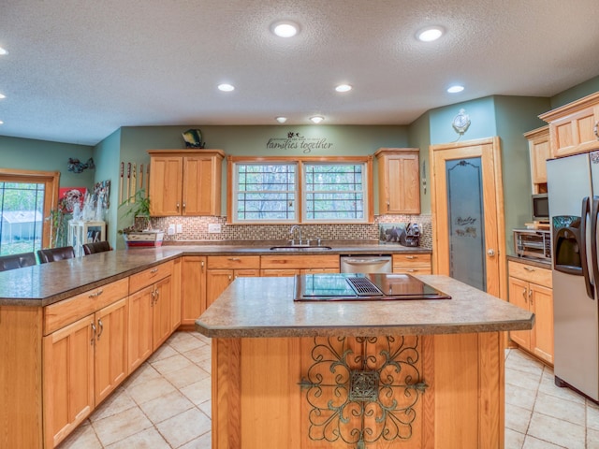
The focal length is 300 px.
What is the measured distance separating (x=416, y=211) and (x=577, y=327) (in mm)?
2013

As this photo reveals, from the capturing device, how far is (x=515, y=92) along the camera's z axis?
3.12m

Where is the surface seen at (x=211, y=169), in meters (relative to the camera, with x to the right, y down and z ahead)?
(-1.15, -0.72, 3.91)

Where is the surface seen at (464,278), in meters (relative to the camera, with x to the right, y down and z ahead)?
(1.86, 0.61, 3.36)

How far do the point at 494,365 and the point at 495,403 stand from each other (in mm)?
163

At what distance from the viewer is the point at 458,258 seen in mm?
3396

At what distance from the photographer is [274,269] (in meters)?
3.46

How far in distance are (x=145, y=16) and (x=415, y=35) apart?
6.14 feet

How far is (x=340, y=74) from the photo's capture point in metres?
2.75

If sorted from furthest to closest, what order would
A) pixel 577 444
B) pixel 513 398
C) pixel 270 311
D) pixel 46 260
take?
pixel 46 260 → pixel 513 398 → pixel 577 444 → pixel 270 311

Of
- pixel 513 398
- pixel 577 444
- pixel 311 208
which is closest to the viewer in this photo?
pixel 577 444

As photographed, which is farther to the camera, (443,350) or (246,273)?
(246,273)

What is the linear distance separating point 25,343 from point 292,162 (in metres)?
3.40

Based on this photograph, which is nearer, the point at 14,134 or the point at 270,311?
the point at 270,311

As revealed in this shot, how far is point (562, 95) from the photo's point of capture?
3.10 meters

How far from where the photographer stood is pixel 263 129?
13.8ft

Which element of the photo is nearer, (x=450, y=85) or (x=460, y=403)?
(x=460, y=403)

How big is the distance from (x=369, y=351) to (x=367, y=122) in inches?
137

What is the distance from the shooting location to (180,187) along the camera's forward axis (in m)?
3.90

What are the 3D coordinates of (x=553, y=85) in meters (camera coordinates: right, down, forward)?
(2.54, -1.39, 2.97)

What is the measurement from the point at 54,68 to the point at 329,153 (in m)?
3.07

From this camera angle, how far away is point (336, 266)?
347cm

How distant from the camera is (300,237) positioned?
4164mm
